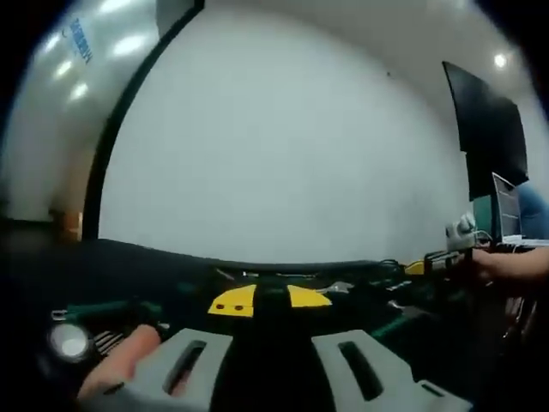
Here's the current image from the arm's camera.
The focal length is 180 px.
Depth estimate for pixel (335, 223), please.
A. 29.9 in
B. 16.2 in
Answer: A.
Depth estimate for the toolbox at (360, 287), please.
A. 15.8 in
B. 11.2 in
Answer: B.
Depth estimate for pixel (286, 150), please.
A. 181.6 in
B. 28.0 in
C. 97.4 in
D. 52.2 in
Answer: B.
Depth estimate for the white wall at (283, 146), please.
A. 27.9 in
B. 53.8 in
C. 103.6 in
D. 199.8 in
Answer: A.
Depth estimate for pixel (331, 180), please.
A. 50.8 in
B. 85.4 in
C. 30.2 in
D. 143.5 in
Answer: C.
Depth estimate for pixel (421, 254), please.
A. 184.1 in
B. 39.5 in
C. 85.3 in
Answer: B.
